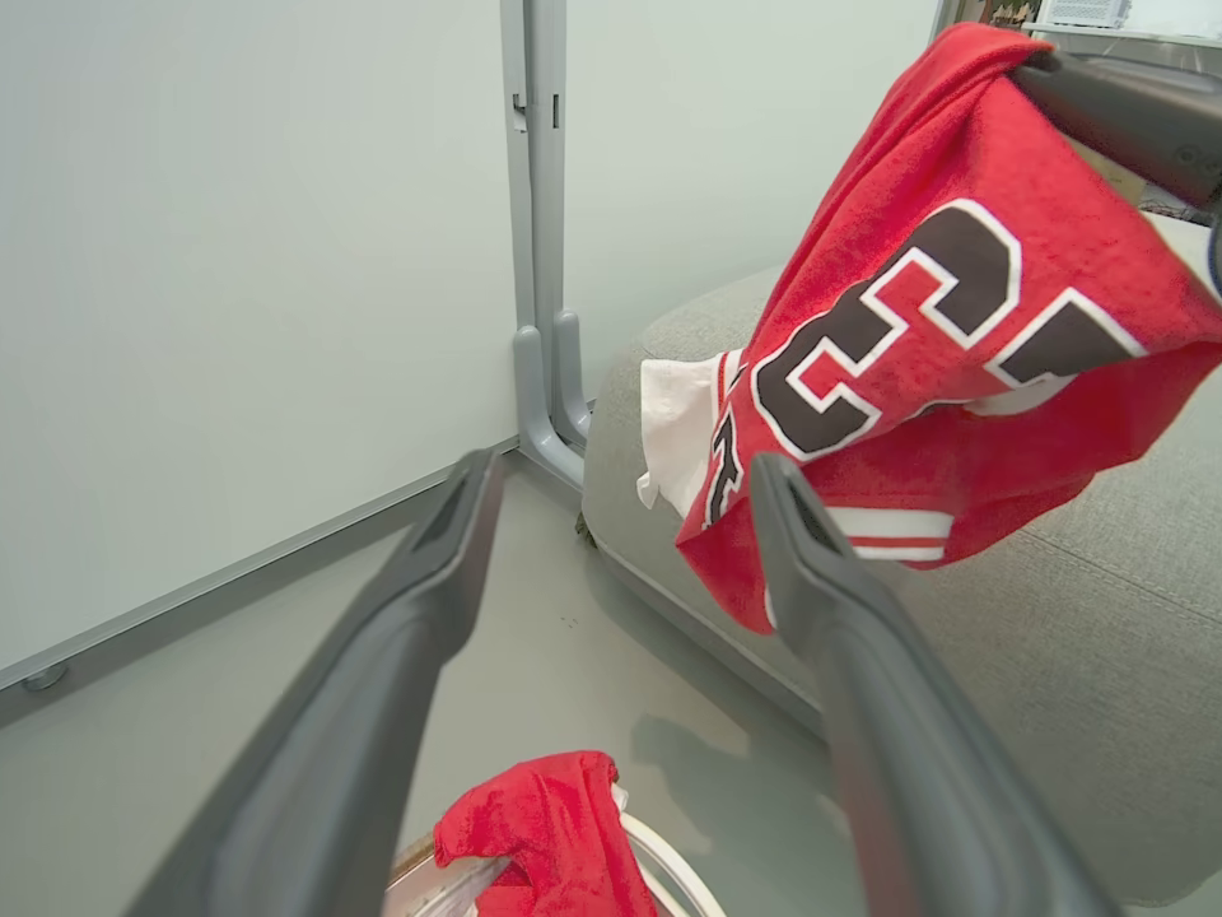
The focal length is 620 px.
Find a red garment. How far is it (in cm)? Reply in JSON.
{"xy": [979, 282], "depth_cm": 16.8}
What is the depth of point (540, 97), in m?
0.682
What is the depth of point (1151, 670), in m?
0.335
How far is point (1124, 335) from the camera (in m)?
0.154
